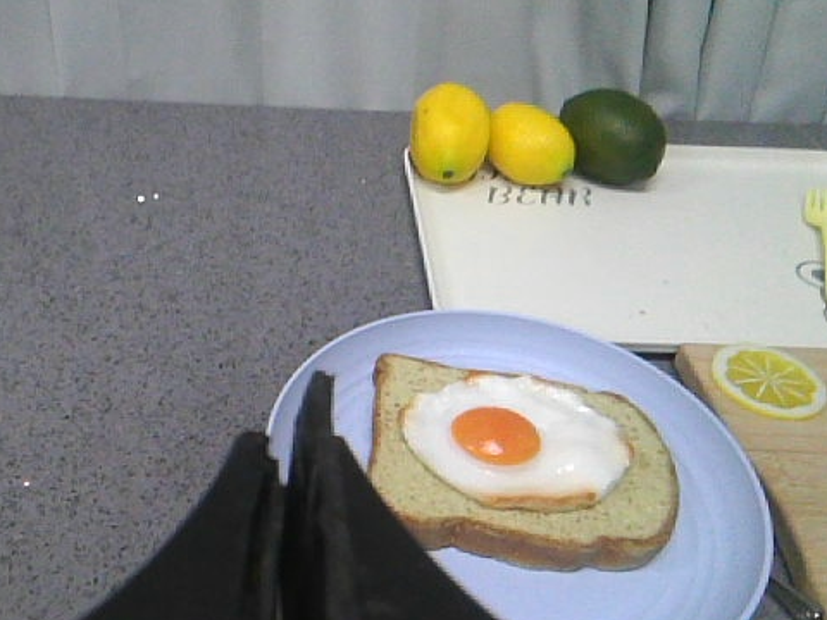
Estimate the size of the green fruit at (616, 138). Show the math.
Physical size ≈ 7.6 cm
Endpoints: (603, 88), (629, 183)
Size in pixels = √((629 − 603)² + (183 − 88)²) = 98 px
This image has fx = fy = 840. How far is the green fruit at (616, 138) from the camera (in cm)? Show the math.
Distance = focal length × physical size / size in pixels = 840 × 7.6 / 98 = 65.1 cm
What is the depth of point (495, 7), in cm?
72.9
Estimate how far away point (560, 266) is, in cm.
57.5
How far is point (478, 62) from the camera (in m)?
0.760
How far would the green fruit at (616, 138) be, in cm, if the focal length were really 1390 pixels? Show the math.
Distance = focal length × physical size / size in pixels = 1390 × 7.6 / 98 = 107.8 cm
